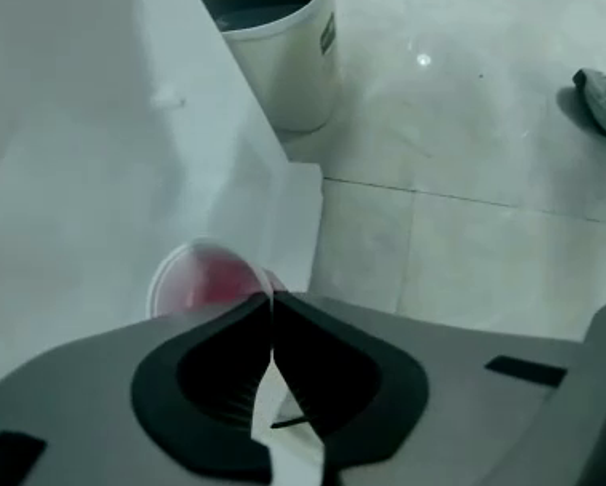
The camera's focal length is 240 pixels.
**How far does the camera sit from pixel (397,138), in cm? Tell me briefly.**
Approximately 32.4 cm.

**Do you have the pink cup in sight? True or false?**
true

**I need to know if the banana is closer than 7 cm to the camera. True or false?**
There isn't a banana in this view.

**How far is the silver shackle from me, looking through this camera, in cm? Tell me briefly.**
No silver shackle in view, so I can't say.

